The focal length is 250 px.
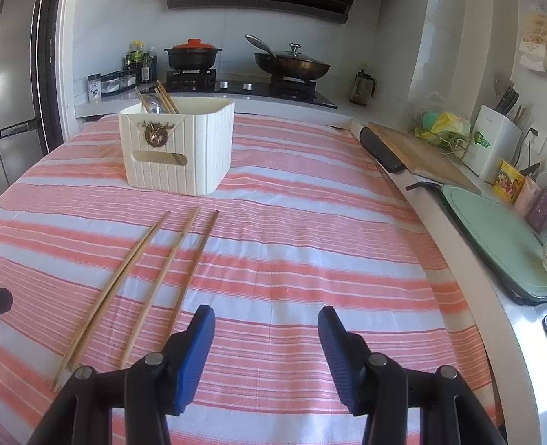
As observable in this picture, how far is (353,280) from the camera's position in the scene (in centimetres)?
27.1

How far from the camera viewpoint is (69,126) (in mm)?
661

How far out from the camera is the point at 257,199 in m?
0.37

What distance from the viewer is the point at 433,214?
0.35 meters

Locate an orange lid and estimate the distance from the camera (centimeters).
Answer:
(193, 45), 80.5 centimeters

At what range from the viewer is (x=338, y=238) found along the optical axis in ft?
1.07

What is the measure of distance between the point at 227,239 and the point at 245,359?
0.487ft

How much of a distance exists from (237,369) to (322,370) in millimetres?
72

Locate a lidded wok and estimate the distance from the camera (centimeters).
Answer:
(293, 64), 80.6 centimeters

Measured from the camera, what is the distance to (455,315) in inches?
9.49

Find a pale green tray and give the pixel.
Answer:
(501, 239)

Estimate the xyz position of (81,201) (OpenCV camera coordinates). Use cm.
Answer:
(-30.3, -4.0, 31.1)

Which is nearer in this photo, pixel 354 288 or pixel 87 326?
pixel 87 326

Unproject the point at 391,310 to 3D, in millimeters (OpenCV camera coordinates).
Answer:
(132, 94, 242)

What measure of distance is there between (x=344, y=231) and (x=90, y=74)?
1110 mm

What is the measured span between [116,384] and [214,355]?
0.14m

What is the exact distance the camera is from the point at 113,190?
34.4cm

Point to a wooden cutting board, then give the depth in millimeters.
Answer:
(420, 153), 506 millimeters

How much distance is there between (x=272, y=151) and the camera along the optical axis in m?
0.52

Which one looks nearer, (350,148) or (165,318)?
(165,318)

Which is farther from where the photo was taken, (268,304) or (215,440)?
(268,304)
